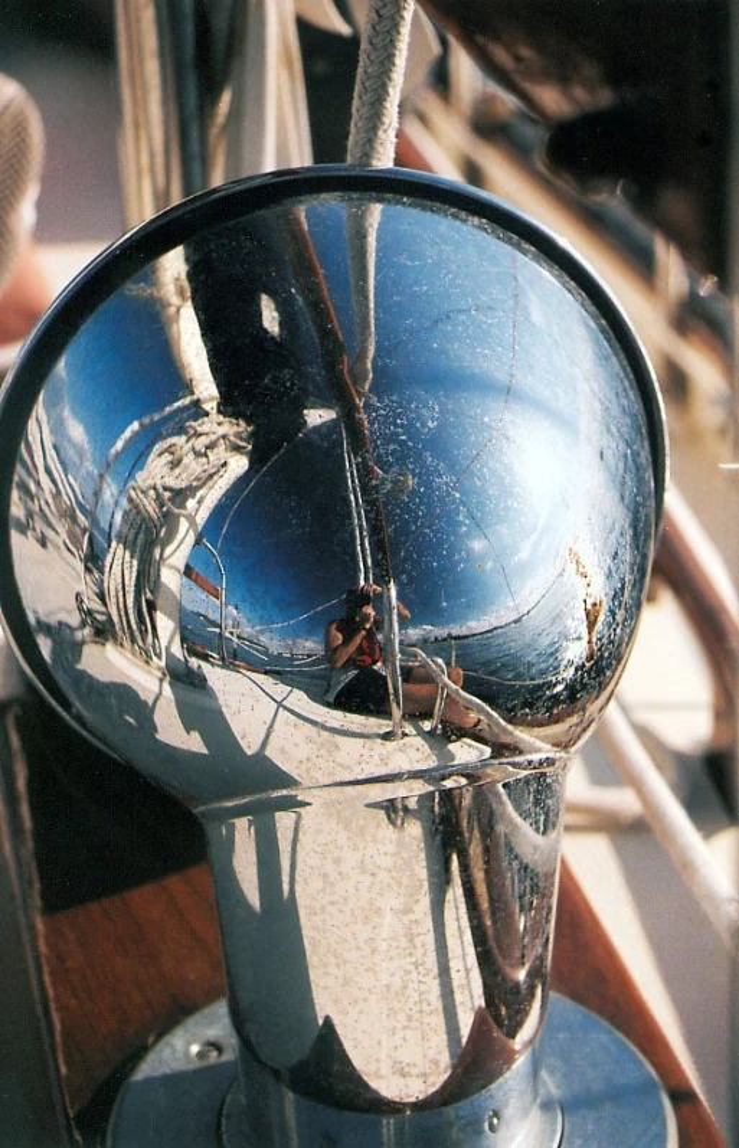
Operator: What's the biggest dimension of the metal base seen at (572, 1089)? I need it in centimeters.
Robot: about 16.5 cm
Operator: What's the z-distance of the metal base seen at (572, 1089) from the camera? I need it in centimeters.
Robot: about 54.6 cm
